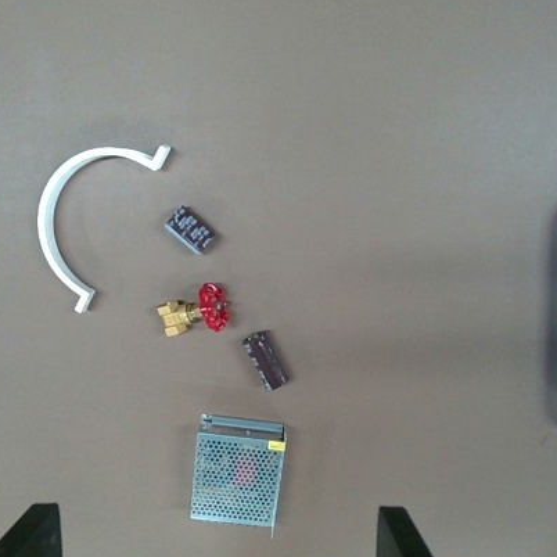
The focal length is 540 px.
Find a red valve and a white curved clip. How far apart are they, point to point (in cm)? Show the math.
Red valve: pixel (212, 298), depth ≈ 56.0 cm
White curved clip: pixel (58, 180), depth ≈ 55.7 cm
Difference across the image ≈ 20.2 cm
Depth difference = 56.0 - 55.7 = 0.3 cm
Distance = sqrt(difference across the image^2 + depth difference^2) = sqrt(20.2^2 + 0.3^2) = 20.2 cm
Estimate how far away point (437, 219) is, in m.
0.569
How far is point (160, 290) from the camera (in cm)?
59.7
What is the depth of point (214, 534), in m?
0.669
